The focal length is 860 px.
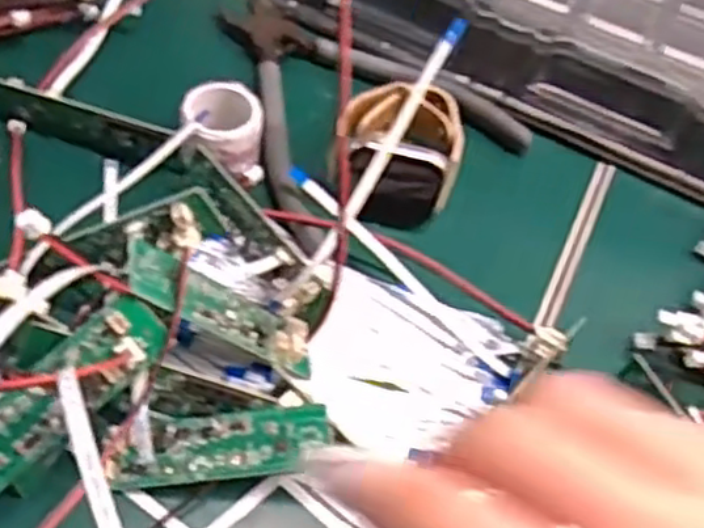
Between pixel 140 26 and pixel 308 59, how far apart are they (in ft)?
0.259

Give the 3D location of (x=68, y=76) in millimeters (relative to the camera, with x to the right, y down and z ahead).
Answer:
(-120, -80, 355)

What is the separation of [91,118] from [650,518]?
26.6 centimetres

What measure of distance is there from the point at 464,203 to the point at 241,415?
8.14 inches

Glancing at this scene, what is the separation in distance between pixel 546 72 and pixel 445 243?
0.320 feet

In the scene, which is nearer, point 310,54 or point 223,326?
point 223,326

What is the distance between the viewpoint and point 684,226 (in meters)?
0.404

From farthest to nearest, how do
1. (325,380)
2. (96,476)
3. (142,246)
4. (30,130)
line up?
(30,130) → (325,380) → (142,246) → (96,476)

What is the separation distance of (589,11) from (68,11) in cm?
25.3

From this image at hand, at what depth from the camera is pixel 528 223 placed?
1.440 feet

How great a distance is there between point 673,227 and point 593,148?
0.160 feet

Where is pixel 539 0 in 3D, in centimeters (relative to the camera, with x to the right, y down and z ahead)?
(9.0, -12.9, 45.1)

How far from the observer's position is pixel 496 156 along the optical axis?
44.3 cm

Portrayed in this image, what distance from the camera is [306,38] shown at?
0.405m

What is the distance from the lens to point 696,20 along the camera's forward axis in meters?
0.465

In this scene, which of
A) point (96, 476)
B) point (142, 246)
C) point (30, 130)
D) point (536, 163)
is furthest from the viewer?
point (536, 163)

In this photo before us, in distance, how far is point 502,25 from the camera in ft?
1.290

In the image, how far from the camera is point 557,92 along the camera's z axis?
1.313 feet

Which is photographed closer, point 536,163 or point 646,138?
point 646,138

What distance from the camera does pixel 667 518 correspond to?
0.511ft

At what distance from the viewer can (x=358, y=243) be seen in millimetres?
334

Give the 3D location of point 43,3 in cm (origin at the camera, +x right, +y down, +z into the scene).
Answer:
(-13.8, -11.7, 37.6)

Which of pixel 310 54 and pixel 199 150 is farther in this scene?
pixel 310 54
